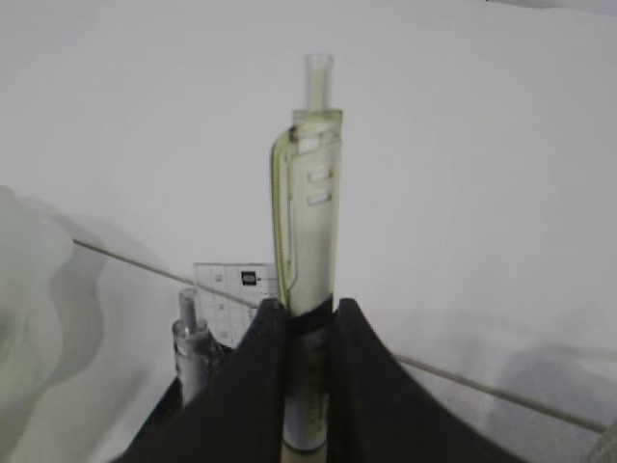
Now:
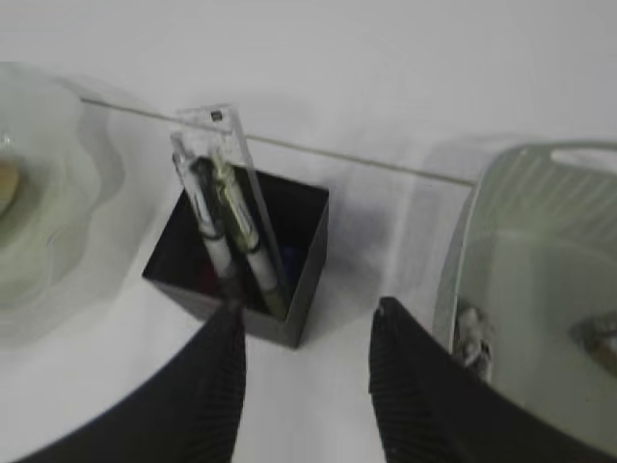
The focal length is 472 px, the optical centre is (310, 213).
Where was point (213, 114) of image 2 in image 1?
[244, 274]
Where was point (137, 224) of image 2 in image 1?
[99, 417]
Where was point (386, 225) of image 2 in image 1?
out of view
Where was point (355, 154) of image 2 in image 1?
[408, 349]
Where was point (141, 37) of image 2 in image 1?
[165, 184]
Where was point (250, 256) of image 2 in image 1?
out of view
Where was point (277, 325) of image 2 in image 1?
out of view
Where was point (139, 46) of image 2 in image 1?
[161, 193]
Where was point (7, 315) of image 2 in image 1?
out of view
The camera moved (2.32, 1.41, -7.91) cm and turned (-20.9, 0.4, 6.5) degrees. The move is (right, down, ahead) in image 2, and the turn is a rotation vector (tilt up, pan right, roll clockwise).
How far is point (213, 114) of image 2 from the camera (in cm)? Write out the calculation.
Match in image 1: (244, 274)
Lens distortion: small
With the camera's turn undone = (244, 274) rotated by (20.9, -0.4, -6.5) degrees = (237, 107)
Parallax in x = 237 - 213 = 24 px
Pixels from centre = 237 - 310 = -73 px
Depth = (focal length * move right - pixels from centre * move ahead) / parallax = (472 * 2.32 - (-73) * (-7.91)) / 24 = (1095.04 - 577.43) / 24 = 517.61 / 24 = 21.6 cm
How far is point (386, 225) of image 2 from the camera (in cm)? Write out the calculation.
Match in image 1: out of view, so can't triangulate
Depth ~ 34.3 cm
